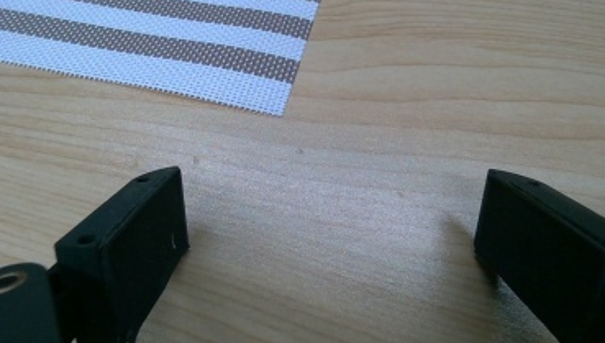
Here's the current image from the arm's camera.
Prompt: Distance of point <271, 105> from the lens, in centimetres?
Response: 12.4 centimetres.

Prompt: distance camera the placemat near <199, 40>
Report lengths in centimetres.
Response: 13.8 centimetres.

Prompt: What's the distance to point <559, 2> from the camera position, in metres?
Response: 0.151 metres.

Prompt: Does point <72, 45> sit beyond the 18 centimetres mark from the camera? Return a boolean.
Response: False

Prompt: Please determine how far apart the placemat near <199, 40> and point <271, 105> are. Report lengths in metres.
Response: 0.044 metres.

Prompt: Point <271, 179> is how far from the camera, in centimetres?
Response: 11.2 centimetres.

